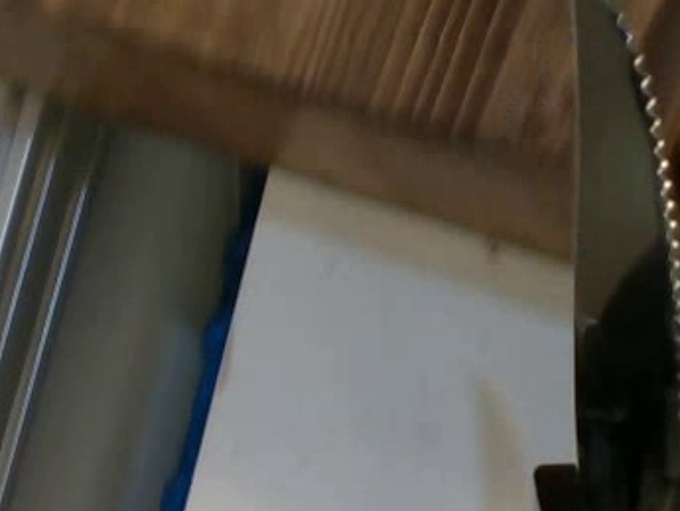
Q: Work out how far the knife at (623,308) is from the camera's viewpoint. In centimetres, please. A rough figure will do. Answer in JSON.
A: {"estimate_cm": 16}
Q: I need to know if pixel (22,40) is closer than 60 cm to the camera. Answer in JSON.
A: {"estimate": true}
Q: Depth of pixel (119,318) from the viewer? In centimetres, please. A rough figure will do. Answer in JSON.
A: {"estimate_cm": 52}
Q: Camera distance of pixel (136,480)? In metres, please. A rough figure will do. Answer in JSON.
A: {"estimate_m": 0.50}
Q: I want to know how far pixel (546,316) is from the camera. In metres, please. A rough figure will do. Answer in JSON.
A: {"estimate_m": 0.44}
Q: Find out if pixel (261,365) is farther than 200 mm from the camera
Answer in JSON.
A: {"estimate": true}
